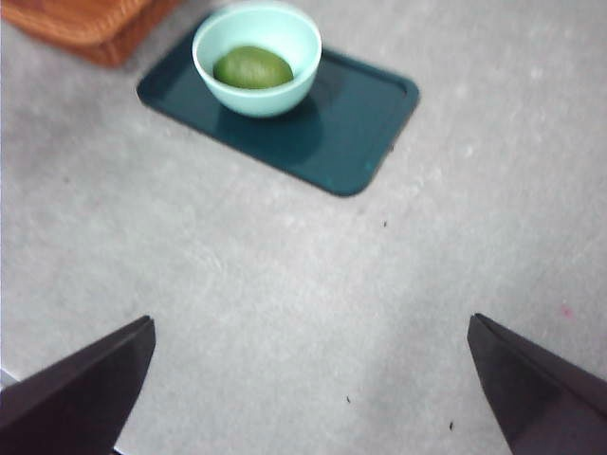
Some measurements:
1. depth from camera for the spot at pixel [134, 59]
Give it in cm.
around 47.9 cm
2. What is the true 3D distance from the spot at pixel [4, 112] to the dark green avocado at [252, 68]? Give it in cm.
around 26.8 cm
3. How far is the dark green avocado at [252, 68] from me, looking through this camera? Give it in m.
around 0.401 m
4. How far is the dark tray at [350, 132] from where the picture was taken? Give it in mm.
around 428 mm
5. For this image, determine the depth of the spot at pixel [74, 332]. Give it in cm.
around 33.7 cm
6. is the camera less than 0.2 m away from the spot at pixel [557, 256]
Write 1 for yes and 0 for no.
0
